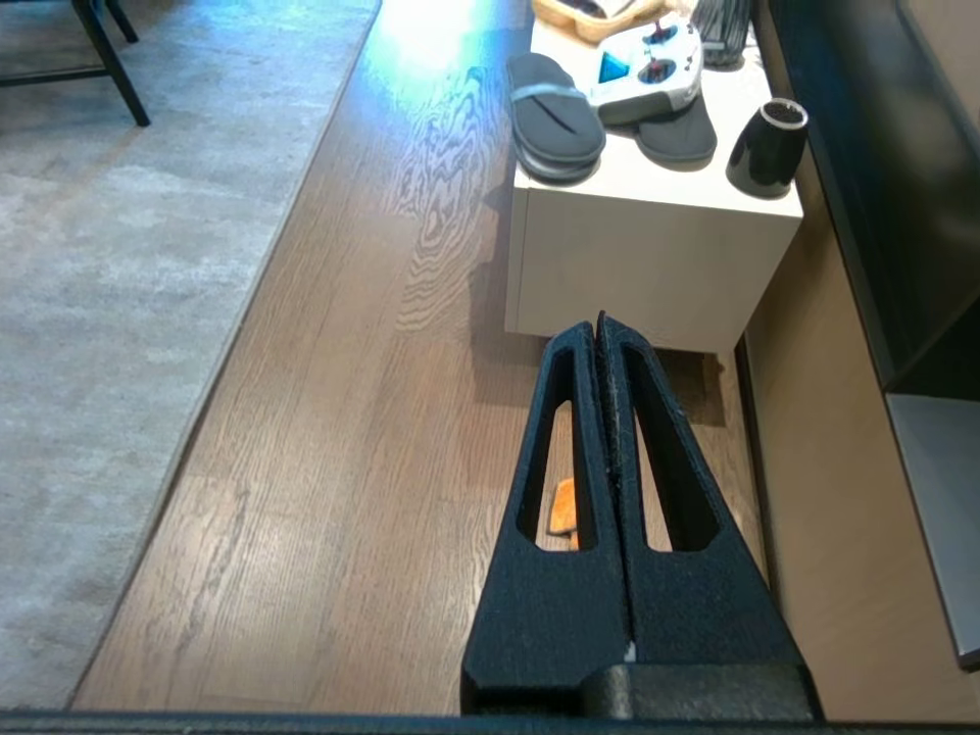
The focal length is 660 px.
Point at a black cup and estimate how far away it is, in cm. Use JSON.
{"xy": [767, 149], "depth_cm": 84.4}
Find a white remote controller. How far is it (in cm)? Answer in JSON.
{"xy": [644, 71], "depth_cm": 91.6}
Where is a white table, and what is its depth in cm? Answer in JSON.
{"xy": [654, 259], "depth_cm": 93.8}
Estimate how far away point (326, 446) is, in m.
1.046
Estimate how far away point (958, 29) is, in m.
0.670
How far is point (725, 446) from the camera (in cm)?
112.2
